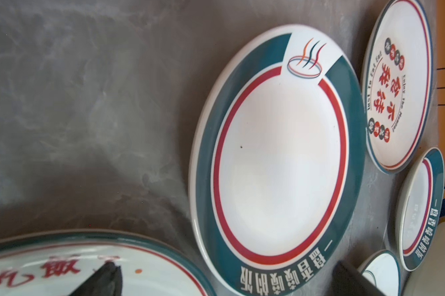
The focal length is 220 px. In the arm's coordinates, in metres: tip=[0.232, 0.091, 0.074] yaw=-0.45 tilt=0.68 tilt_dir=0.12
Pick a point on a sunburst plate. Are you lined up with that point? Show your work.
Sunburst plate: at (164, 293)
Spot straight below the gripper: (169, 221)
Error right in the image ≈ -0.009 m
Error up in the image ≈ -0.033 m
Image right, in the arm's axes = (cos(yaw), sin(yaw)) = (cos(-0.45), sin(-0.45)) = (0.900, -0.435)
Image up, in the arm's axes = (-sin(yaw), cos(yaw)) = (0.435, 0.900)
Move = error right * image right + error up * image up = -0.009 * (0.900, -0.435) + (-0.033) * (0.435, 0.900) = (-0.022, -0.026) m
Target = tip + move = (0.232, 0.091) + (-0.022, -0.026) = (0.210, 0.065) m
Distance to move = sqrt((-0.022)^2 + (-0.026)^2) = 0.034 m
Lined up (within 0.02 m)? 0.034 >= 0.02, so no
